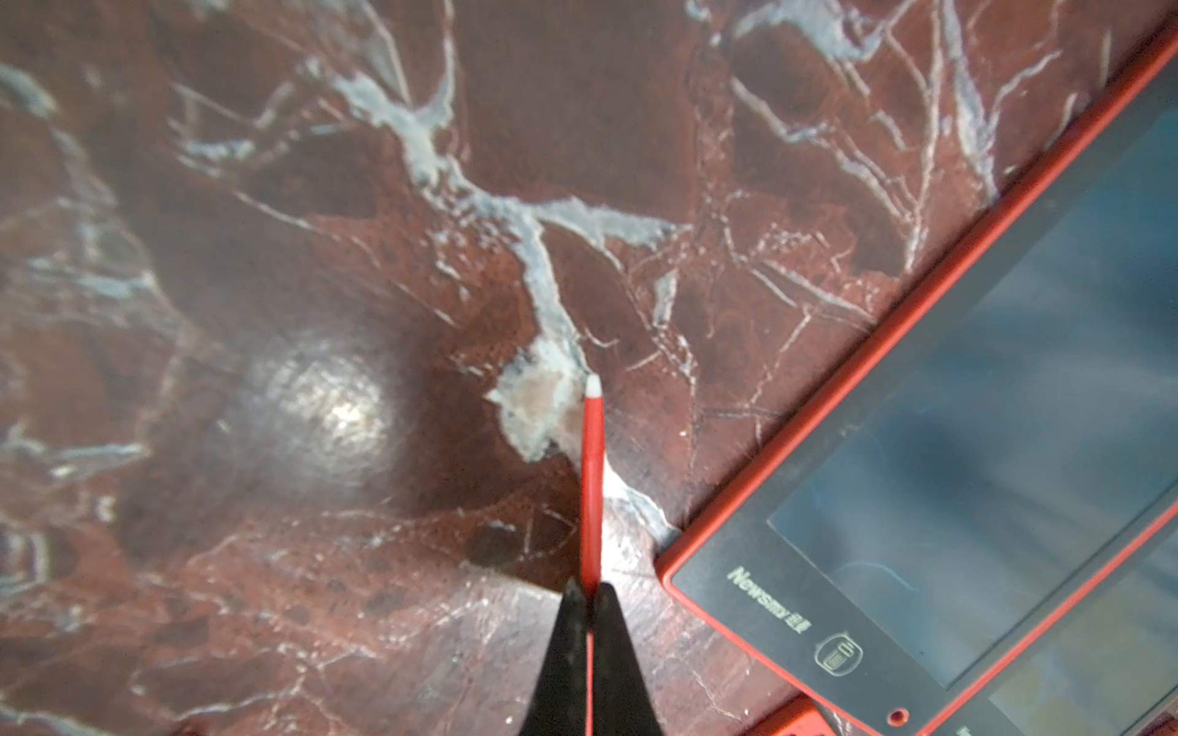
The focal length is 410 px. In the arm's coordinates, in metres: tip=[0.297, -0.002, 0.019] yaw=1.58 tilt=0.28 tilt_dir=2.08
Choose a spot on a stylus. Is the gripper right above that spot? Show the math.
Stylus: at (593, 470)
Going straight down, the gripper lands at: (582, 580)
Offset right in the picture: about 0.001 m
Offset up in the picture: about 0.033 m
Picture right, in the arm's axes = (cos(yaw), sin(yaw)) = (cos(1.58), sin(1.58)) = (-0.009, 1.000)
Picture up, in the arm's axes = (-sin(yaw), cos(yaw)) = (-1.000, -0.009)
Move = offset right * picture right + offset up * picture up = 0.001 * (-0.009, 1.000) + 0.033 * (-1.000, -0.009) = (-0.033, 0.001) m
New position = tip + move = (0.297, -0.002) + (-0.033, 0.001) = (0.264, -0.001) m
Distance to move = sqrt((-0.033)^2 + 0.001^2) = 0.033 m
Lined up (within 0.02 m)? 0.033 >= 0.02, so no
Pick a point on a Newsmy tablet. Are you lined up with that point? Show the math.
Newsmy tablet: at (955, 476)
Going straight down, the gripper lands at: (582, 580)
Offset right in the picture: about 0.102 m
Offset up in the picture: about 0.015 m
Picture right, in the arm's axes = (cos(yaw), sin(yaw)) = (cos(1.58), sin(1.58)) = (-0.009, 1.000)
Picture up, in the arm's axes = (-sin(yaw), cos(yaw)) = (-1.000, -0.009)
Move = offset right * picture right + offset up * picture up = 0.102 * (-0.009, 1.000) + 0.015 * (-1.000, -0.009) = (-0.016, 0.102) m
New position = tip + move = (0.297, -0.002) + (-0.016, 0.102) = (0.281, 0.100) m
Distance to move = sqrt((-0.016)^2 + 0.102^2) = 0.103 m
Lined up (within 0.02 m)? 0.103 >= 0.02, so no
